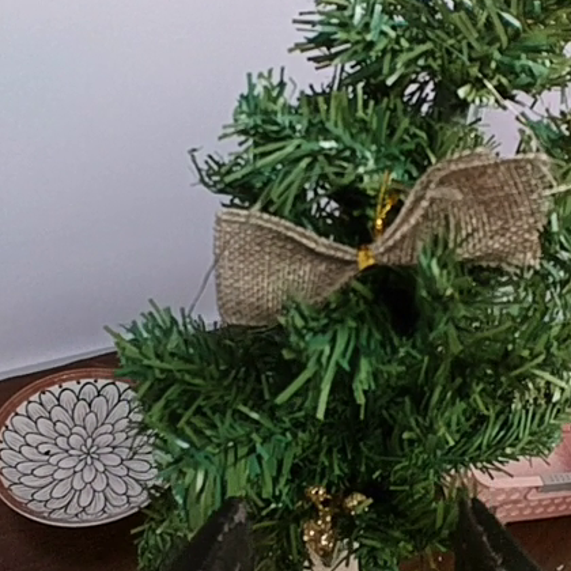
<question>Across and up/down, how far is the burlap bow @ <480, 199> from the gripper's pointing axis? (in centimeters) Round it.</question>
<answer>Right 3 cm, up 6 cm</answer>
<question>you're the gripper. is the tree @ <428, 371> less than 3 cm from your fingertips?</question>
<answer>No</answer>
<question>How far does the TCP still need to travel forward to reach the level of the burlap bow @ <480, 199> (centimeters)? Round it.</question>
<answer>5 cm</answer>
